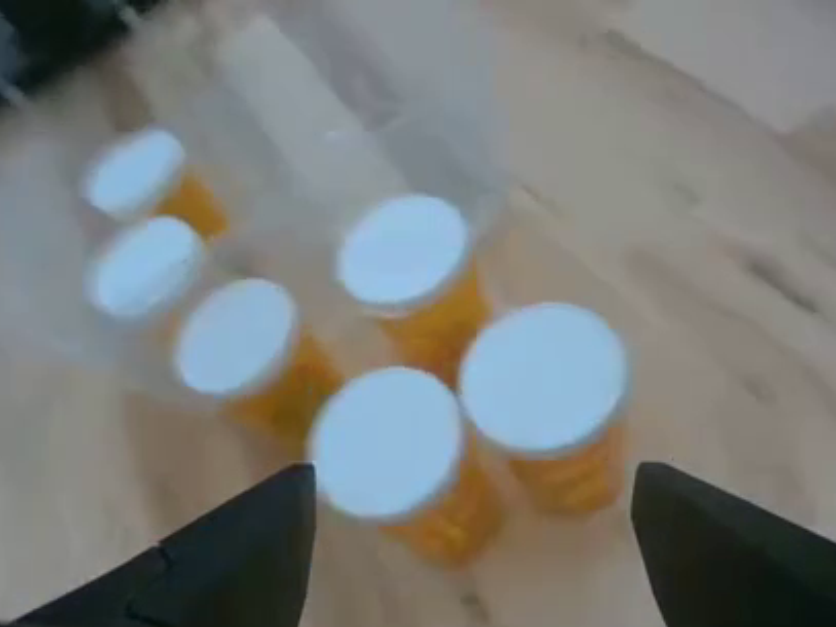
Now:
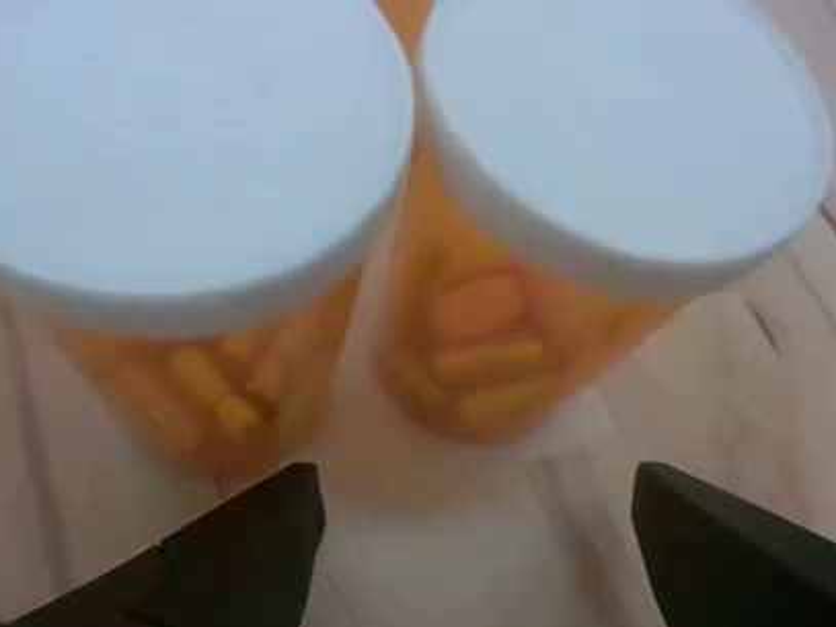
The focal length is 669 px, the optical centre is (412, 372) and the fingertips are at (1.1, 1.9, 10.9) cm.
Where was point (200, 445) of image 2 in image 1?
[446, 552]
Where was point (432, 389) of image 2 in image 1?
[548, 498]
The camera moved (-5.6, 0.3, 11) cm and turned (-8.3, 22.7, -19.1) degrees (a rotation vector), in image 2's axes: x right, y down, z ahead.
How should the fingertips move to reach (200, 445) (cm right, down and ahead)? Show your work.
Match in image 1: (446, 552)
Lens distortion: small
With the camera's turn undone = (446, 552) rotated by (8.3, -22.7, 19.1) degrees = (129, 417)
Disparity in x = 129 - 200 = -71 px
Pixels from centre = 129 - 412 = -283 px
Depth = (focal length · move right - pixels from centre · move ahead) / disparity = (669 · (-5.6) - (-283) · 11) / (-71) = (-3746.4 - (-3113)) / (-71) = -633.4 / (-71) = 8.9 cm
Right of the camera = (x - centre x) · depth / focal length = (200 - 412) · 8.9 / 669 = -2.8 cm
Down from the camera = (y - centre y) · depth / focal length = (445 - 372) · 8.9 / 669 = 1.0 cm
From the fingertips = (right, down, depth) - fingertips = (-2.8, 1.0, 8.9) - (1.1, 1.9, 10.9) = (-3.9, -0.9, -2.0) cm
Would the fingertips close on that exact spot? maybe
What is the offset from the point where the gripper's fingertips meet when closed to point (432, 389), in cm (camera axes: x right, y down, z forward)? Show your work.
Match in image 1: (548, 498)
Lens distortion: small
With the camera's turn undone = (548, 498) rotated by (8.3, -22.7, 19.1) degrees = (251, 394)
Disparity in x = 251 - 432 = -181 px
Pixels from centre = 251 - 412 = -161 px
Depth = (focal length · move right - pixels from centre · move ahead) / disparity = (669 · (-5.6) - (-161) · 11) / (-181) = (-3746.4 - (-1771)) / (-181) = -1975.4 / (-181) = 10.9 cm
Right of the camera = (x - centre x) · depth / focal length = (432 - 412) · 10.9 / 669 = 0.3 cm
Down from the camera = (y - centre y) · depth / focal length = (389 - 372) · 10.9 / 669 = 0.3 cm
From the fingertips = (right, down, depth) - fingertips = (0.3, 0.3, 10.9) - (1.1, 1.9, 10.9) = (-0.8, -1.6, 0.0) cm
Would the fingertips close on that exact spot? maybe
